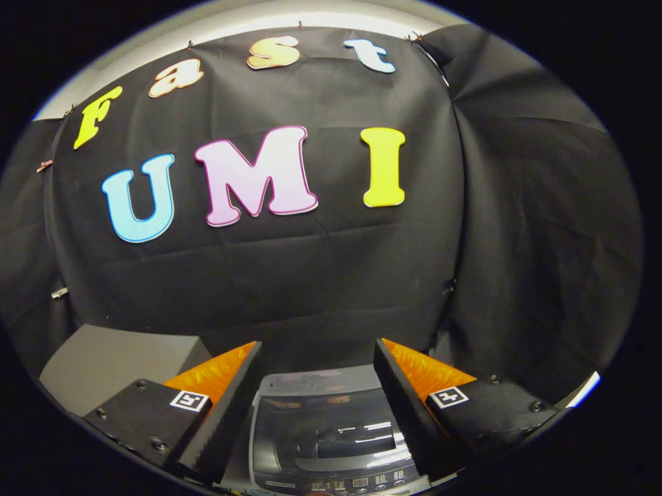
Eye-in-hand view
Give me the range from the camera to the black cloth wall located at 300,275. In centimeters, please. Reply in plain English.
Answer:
The camera is 77.9 cm from the black cloth wall located at 300,275.
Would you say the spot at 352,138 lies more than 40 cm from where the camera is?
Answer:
yes
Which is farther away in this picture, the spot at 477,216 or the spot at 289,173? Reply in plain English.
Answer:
Probably the spot at 477,216.
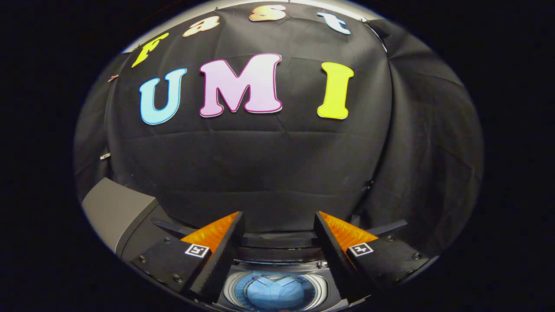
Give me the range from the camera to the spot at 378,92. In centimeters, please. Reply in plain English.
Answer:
The camera is 55.7 cm from the spot at 378,92.
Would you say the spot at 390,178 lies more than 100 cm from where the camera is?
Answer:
no
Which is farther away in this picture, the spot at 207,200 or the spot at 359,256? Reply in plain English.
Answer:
Probably the spot at 207,200.
